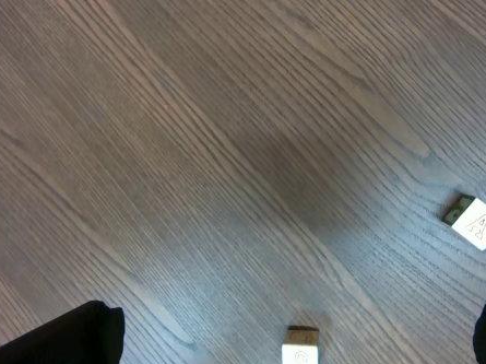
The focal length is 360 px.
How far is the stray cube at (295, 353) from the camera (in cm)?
30.9
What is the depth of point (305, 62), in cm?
30.6
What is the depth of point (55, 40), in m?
0.341
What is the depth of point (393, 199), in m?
0.305
